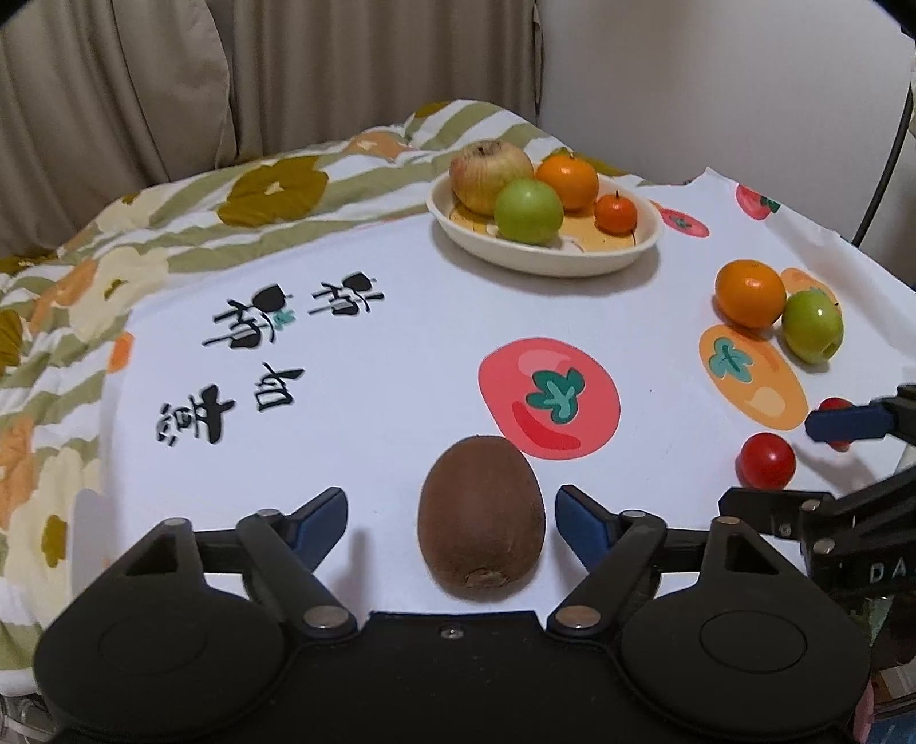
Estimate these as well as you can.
(1) Which would the camera see as farther away: the brown kiwi or the cloth? Return JSON.
Solution: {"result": "cloth"}
(2) Any idea how wide the brown kiwi is, in centimeters? Roughly is fine. Return JSON.
Solution: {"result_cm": 5}
(3) If you measured straight from the cream bowl located at (573, 261) to the striped flowered quilt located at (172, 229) with a ruler, what would you get, in centimeters? Roughly is fine. Return JSON.
Solution: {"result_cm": 89}
(4) Tell me the distance from the viewpoint to the striped flowered quilt. I need it in centimeters. Roughly is fine. Return JSON.
Solution: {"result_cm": 74}
